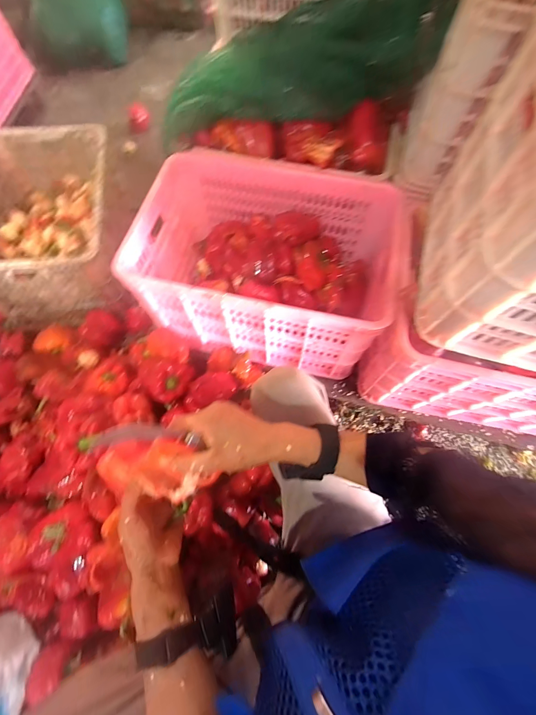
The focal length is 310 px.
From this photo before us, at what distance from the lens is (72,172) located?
39.82 inches

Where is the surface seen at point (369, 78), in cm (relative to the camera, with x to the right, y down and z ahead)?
(20.0, -54.7, 60.0)

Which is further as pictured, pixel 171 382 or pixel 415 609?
pixel 171 382

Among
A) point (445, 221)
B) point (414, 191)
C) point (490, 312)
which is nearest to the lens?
point (490, 312)

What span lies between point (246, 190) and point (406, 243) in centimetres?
39.2

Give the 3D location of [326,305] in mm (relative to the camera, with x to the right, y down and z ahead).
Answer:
(144, -129, 759)

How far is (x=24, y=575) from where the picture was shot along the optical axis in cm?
61.3

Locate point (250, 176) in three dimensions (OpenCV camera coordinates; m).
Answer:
(-0.040, -0.412, 0.695)

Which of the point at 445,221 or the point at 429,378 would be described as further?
the point at 429,378

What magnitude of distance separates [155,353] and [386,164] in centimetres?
65.4

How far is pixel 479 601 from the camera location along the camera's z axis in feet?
0.693

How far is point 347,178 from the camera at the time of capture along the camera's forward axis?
0.647 meters

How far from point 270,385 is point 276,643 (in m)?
0.283

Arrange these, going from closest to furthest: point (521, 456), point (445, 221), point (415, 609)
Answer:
1. point (415, 609)
2. point (445, 221)
3. point (521, 456)

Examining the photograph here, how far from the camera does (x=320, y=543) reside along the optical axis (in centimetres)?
44.1

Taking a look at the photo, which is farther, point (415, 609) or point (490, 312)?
point (490, 312)

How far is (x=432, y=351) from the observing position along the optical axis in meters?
0.526

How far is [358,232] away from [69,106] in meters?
1.449

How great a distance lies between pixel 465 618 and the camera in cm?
20.9

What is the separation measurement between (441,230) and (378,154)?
25.7cm

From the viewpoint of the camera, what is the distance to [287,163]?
2.196ft

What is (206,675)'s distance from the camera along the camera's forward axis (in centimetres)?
31.7

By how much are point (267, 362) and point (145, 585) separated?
524 millimetres
